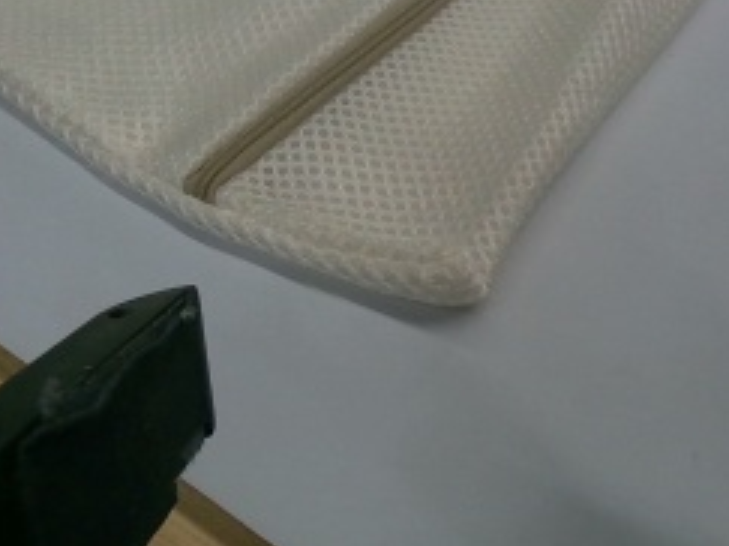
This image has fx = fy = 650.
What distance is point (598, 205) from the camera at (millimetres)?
167 mm.

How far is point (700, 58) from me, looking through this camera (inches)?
7.5 in.

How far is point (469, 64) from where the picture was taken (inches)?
7.3 in.

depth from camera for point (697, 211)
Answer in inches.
6.5 in.

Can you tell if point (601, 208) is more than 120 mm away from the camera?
Yes.

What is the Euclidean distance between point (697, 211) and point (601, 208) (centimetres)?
2.7 cm.

